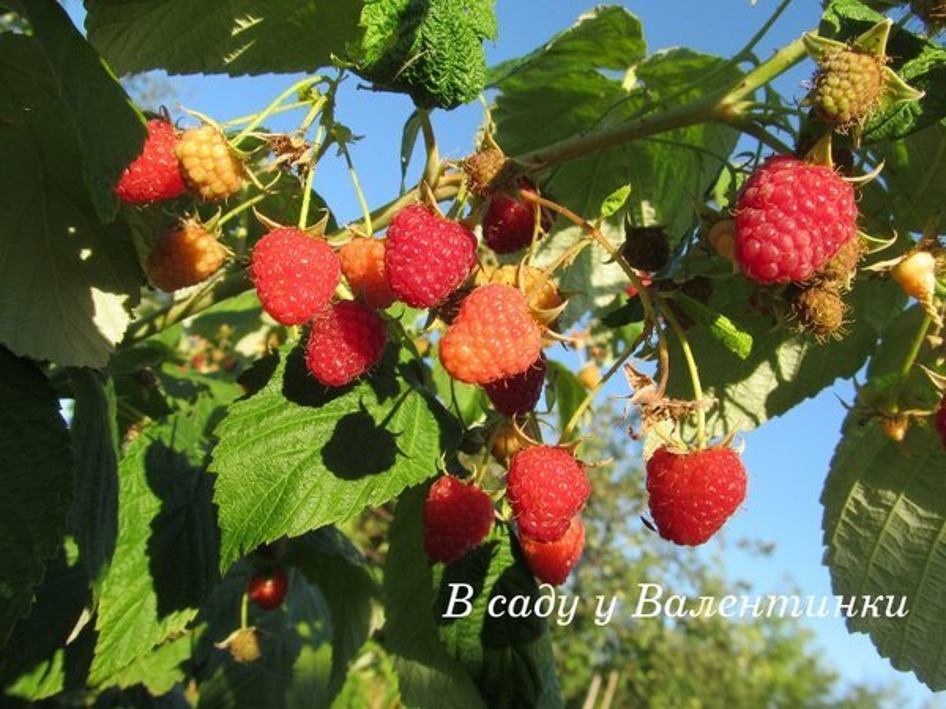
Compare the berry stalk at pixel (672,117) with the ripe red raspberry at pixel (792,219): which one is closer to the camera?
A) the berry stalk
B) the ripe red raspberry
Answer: B)
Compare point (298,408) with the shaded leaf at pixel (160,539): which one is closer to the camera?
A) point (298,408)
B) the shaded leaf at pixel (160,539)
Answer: A)
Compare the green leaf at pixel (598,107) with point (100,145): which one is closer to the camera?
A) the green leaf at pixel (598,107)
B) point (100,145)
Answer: B)
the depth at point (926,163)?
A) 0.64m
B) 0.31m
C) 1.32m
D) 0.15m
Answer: B)
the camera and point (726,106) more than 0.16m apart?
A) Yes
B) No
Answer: A)
